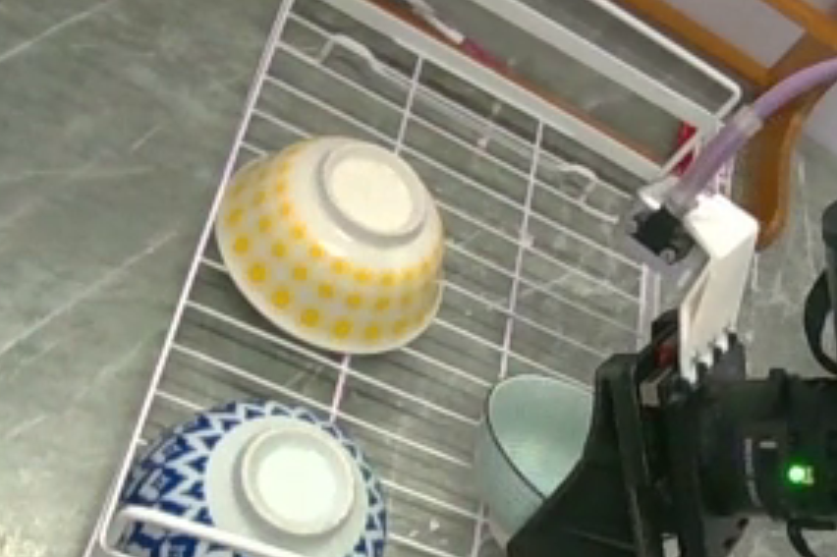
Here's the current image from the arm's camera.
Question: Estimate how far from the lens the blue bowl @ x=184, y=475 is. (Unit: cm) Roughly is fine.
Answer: 46 cm.

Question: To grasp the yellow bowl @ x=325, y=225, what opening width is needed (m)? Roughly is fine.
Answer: 0.10 m.

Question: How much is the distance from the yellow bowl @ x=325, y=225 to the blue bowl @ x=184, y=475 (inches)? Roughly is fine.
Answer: 6 in.

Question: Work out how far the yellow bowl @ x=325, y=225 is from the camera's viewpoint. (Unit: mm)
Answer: 540 mm.

